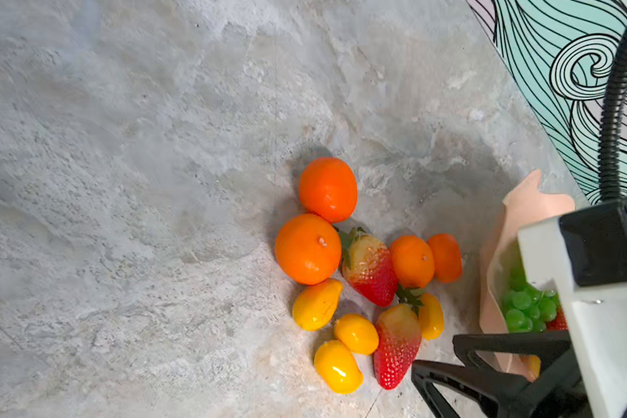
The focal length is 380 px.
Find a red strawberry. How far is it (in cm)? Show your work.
Location: (369, 275)
Opposite edges: (355, 228), (377, 305)
Span in the image = sqrt((377 - 355)**2 + (305 - 228)**2) = 80 px
Real span ~ 5.9 cm
Distance = focal length * real span / span in the image = 380 * 5.9 / 80 = 28.0 cm
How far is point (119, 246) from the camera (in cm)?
18.7
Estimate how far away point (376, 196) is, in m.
0.320
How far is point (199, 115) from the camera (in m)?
0.223
